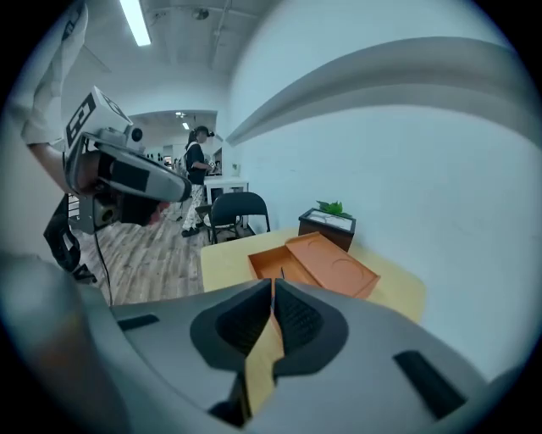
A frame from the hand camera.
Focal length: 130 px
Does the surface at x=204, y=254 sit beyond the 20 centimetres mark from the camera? Yep.
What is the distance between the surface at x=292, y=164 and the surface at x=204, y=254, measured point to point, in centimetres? approx 81.6 centimetres
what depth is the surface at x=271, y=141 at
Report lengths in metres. It's about 1.135 metres away.
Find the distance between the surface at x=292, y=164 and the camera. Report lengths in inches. I'd estimate 35.8 inches.
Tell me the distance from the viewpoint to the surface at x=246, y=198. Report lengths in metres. It's about 1.050 metres away.
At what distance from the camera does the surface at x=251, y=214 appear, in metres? The camera is 1.056 metres from the surface at x=251, y=214.
